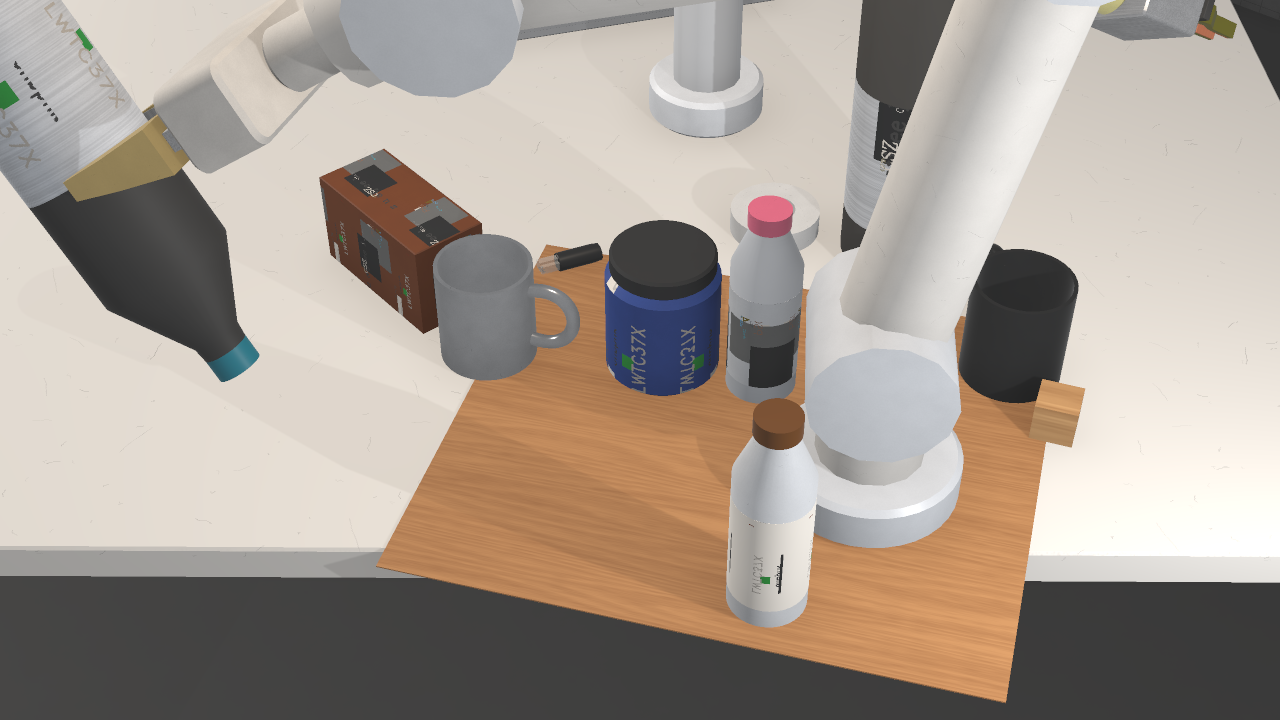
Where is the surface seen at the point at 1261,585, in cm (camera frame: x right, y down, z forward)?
(82.7, 30.0, 232.4)

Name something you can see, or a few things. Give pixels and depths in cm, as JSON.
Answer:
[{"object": "box", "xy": [392, 231], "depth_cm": 127.4}]

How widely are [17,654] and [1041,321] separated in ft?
5.08

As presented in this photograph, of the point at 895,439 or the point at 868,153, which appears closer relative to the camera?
the point at 895,439

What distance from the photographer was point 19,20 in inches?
39.04

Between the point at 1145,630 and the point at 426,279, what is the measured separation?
1.34 meters

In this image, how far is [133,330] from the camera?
1.31 meters

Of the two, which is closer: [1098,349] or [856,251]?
[856,251]

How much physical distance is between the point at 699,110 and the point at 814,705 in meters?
0.96

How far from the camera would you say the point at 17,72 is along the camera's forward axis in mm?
994

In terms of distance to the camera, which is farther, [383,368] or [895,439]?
[383,368]

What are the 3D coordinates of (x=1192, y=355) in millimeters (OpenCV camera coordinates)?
(406, -3, 1284)

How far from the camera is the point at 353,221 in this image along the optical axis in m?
1.31

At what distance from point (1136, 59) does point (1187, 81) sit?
53 mm

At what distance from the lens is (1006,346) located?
121.3 cm

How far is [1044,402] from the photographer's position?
3.938 feet

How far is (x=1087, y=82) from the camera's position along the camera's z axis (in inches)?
61.64

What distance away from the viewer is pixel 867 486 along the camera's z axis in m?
1.13
